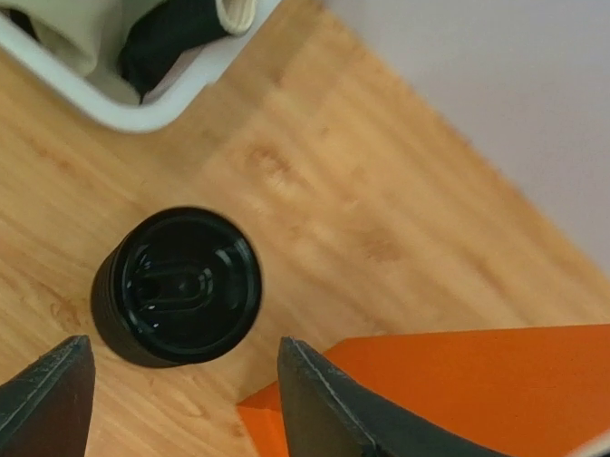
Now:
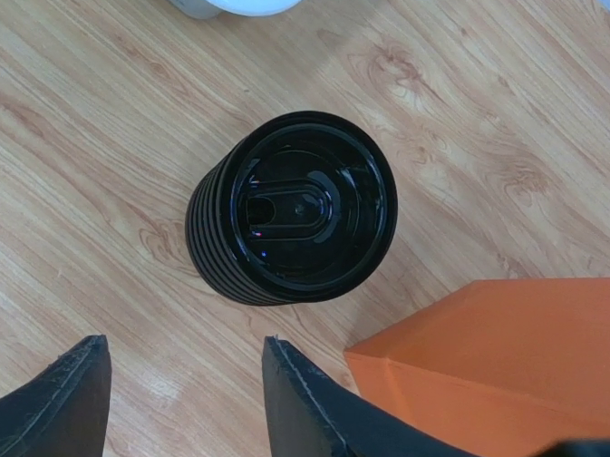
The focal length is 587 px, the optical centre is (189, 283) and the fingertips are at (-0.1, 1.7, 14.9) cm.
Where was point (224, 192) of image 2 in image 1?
[116, 273]
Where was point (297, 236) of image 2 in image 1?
[183, 308]
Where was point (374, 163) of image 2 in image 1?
[244, 246]
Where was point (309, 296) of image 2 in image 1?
[194, 359]
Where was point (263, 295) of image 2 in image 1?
[157, 359]
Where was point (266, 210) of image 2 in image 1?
[154, 288]
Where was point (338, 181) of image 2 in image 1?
[215, 261]
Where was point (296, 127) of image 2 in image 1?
[175, 219]
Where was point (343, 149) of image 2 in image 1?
[216, 235]
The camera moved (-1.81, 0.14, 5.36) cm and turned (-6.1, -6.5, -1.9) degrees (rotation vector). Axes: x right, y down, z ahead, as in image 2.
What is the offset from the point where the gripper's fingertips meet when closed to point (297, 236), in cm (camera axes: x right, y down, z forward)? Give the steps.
In image 1: (183, 308)
Lens distortion: small
Corrected for the turn = (183, 308) rotated by (6.1, 6.5, 1.9) degrees = (250, 246)
Disparity in x = 250 − 297 = -47 px
Pixels from centre = 250 − 189 = 61 px
Depth = (focal length × move right − pixels from centre × move ahead) / disparity = (587 × (-1.81) − 61 × 5.36) / (-47) = (-1062.47 − 326.96) / (-47) = -1389.43 / (-47) = 29.6 cm
Right of the camera = (x − centre x) × depth / focal length = (297 − 189) × 29.6 / 587 = 5.4 cm
Down from the camera = (y − centre y) × depth / focal length = (236 − 283) × 29.6 / 587 = -2.4 cm
From the fingertips = (right, down, depth) − fingertips = (5.4, -2.4, 29.6) − (-0.1, 1.7, 14.9) = (5.5, -4.1, 14.7) cm
Between the fingers? no
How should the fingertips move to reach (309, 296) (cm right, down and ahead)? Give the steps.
In image 1: (194, 359)
Lens distortion: small
Corrected for the turn = (194, 359) rotated by (6.1, 6.5, 1.9) degrees = (259, 298)
Disparity in x = 259 − 309 = -50 px
Pixels from centre = 259 − 189 = 70 px
Depth = (focal length × move right − pixels from centre × move ahead) / disparity = (587 × (-1.81) − 70 × 5.36) / (-50) = (-1062.47 − 375.2) / (-50) = -1437.67 / (-50) = 28.8 cm
Right of the camera = (x − centre x) × depth / focal length = (309 − 189) × 28.8 / 587 = 5.9 cm
Down from the camera = (y − centre y) × depth / focal length = (296 − 283) × 28.8 / 587 = 0.6 cm
From the fingertips = (right, down, depth) − fingertips = (5.9, 0.6, 28.8) − (-0.1, 1.7, 14.9) = (6.0, -1.1, 13.9) cm
Between the fingers? no
